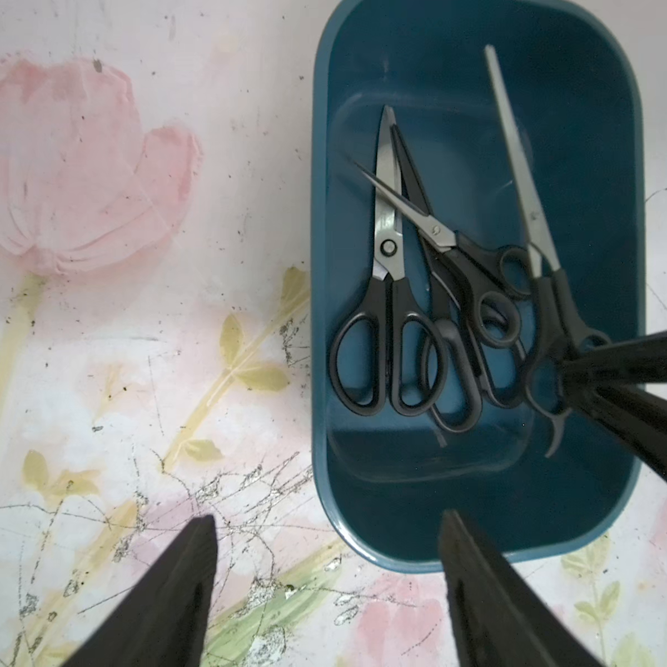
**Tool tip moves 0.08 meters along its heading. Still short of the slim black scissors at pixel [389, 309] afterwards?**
yes

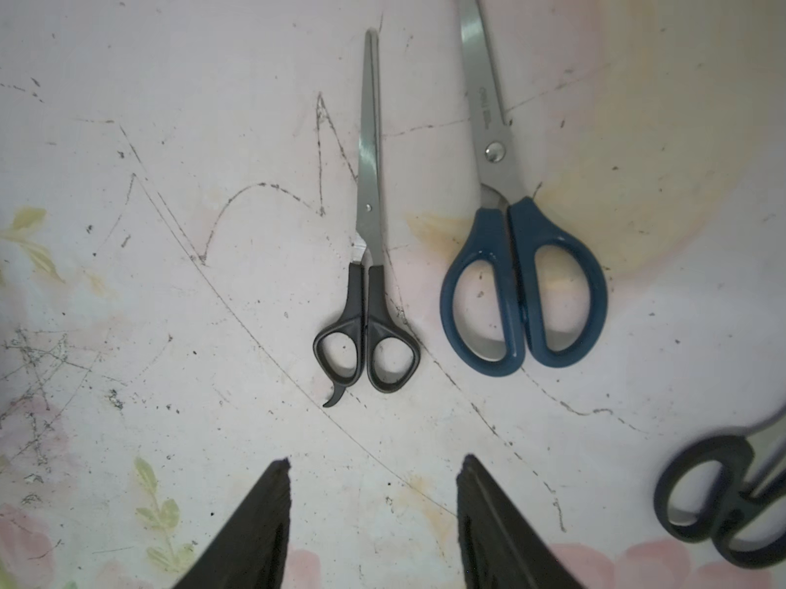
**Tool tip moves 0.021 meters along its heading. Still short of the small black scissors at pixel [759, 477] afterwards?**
yes

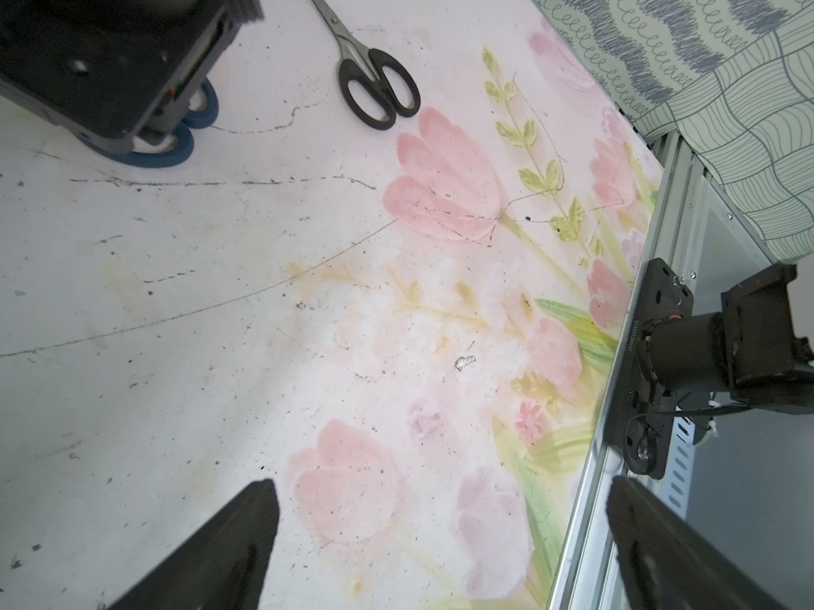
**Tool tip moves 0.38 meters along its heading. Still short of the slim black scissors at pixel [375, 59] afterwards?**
no

